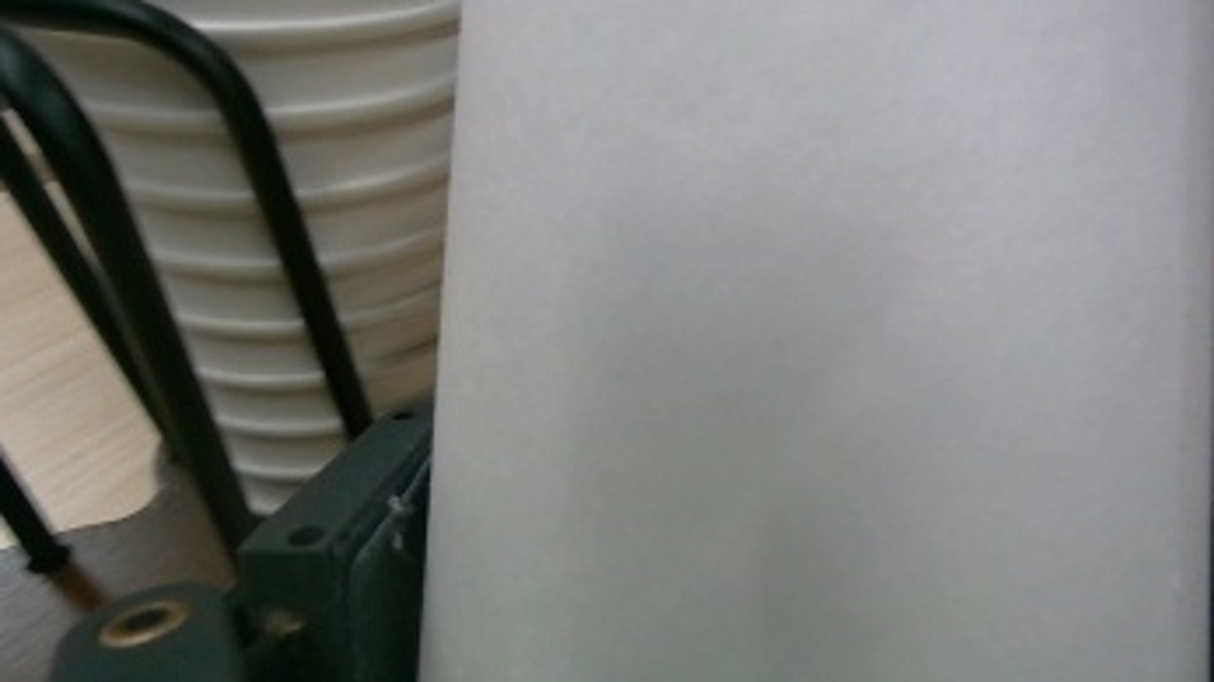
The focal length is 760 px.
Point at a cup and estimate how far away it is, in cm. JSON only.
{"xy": [816, 382], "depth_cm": 5.8}
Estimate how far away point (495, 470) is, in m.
0.06
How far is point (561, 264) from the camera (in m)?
0.06
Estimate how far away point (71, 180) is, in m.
0.10
